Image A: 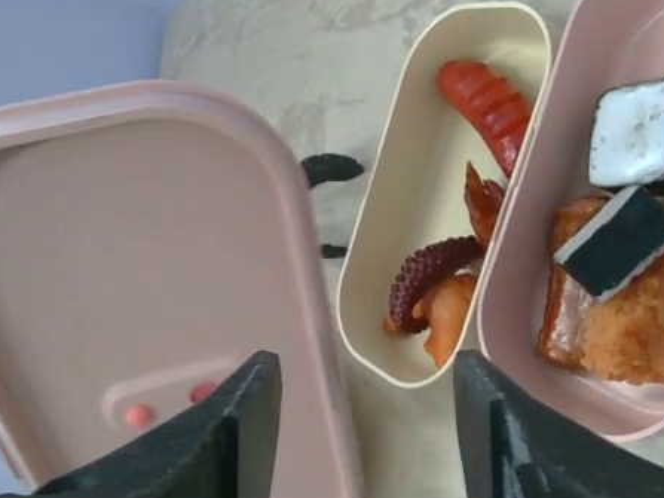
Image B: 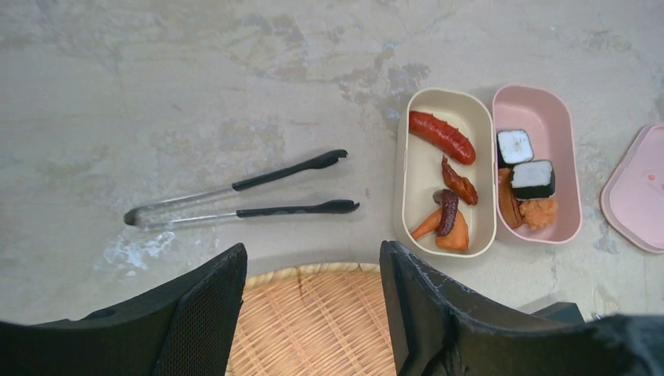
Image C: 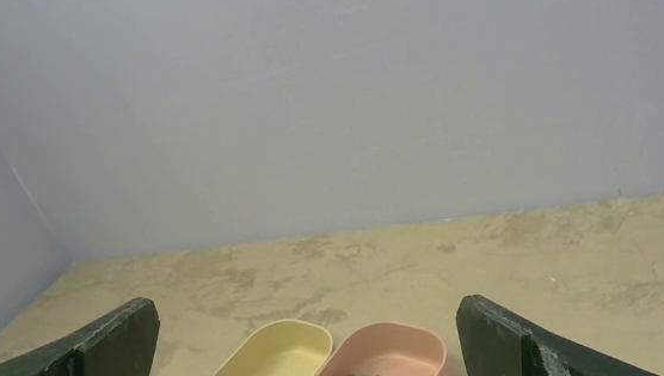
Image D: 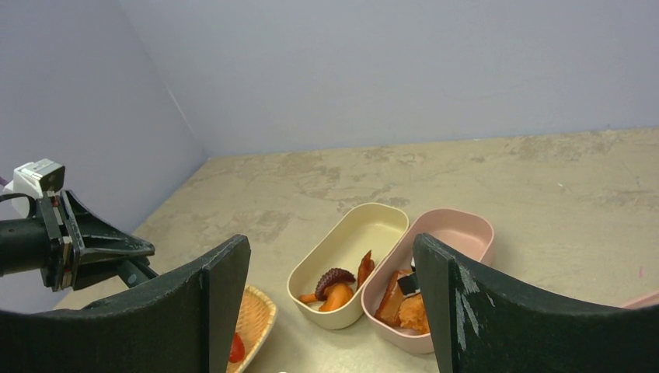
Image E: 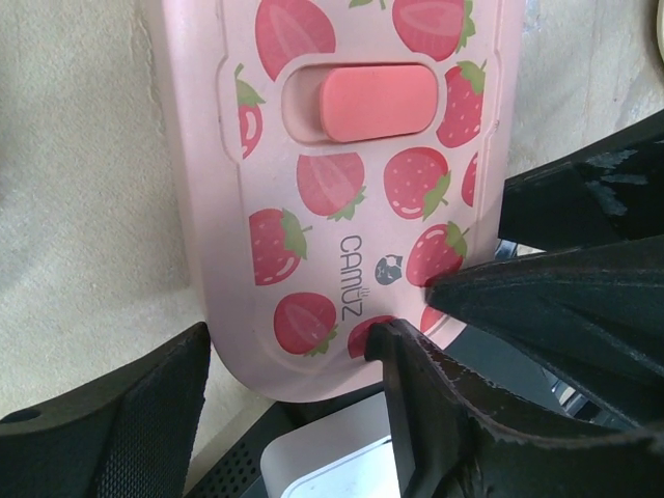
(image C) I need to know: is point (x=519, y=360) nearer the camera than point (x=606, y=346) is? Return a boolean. True
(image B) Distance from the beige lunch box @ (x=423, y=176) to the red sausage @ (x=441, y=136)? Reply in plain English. It's about 0.051 m.
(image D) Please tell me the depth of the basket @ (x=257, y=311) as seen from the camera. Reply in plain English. Its depth is about 0.418 m.
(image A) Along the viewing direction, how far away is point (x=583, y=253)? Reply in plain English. Maybe 0.223 m.
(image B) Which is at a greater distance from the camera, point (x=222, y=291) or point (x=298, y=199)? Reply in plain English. The farther one is point (x=298, y=199).
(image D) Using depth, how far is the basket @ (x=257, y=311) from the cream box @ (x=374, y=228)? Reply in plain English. About 0.207 m, straight-line.
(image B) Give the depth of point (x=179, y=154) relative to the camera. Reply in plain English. 0.368 m from the camera.
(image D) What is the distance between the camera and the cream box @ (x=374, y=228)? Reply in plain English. I'd estimate 0.518 m.
